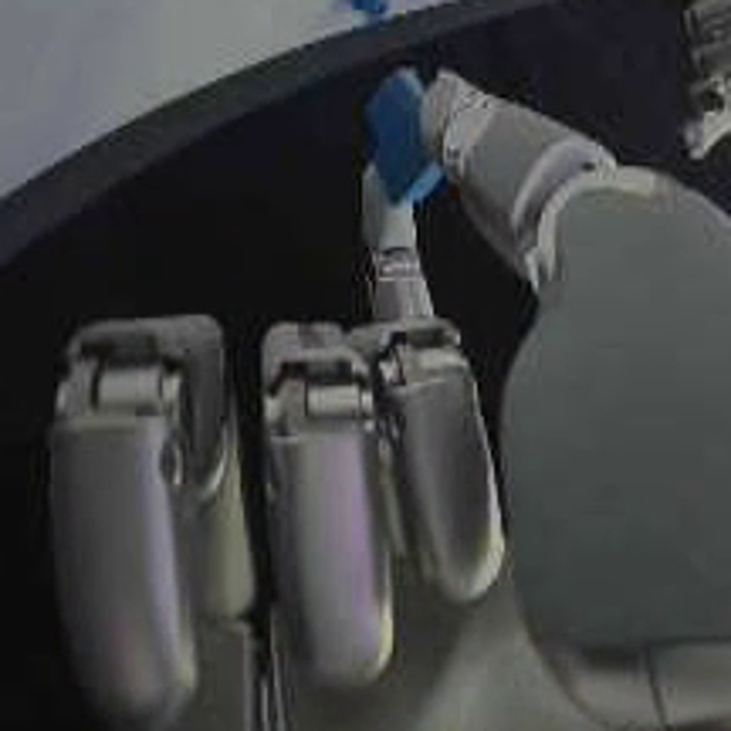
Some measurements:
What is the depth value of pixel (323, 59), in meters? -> 0.283m
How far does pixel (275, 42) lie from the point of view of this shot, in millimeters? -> 218mm
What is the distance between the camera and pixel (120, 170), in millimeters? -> 229mm
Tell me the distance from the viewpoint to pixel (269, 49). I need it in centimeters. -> 21.9cm
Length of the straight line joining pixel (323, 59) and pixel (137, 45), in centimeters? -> 16.0cm
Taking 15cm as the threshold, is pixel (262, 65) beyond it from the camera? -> yes
